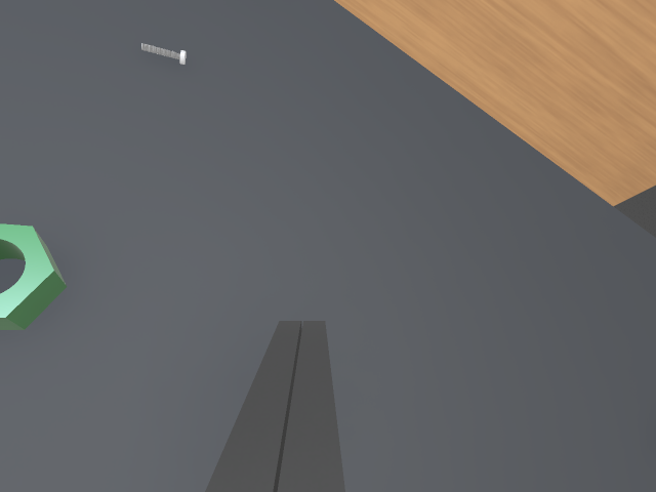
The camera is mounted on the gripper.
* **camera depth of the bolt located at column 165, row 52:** 6.1 inches.
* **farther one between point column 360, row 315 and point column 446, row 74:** Point column 446, row 74.
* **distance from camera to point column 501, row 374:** 5.9 inches.
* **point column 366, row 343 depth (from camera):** 5.2 inches.
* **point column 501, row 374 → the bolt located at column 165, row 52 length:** 8.0 inches.
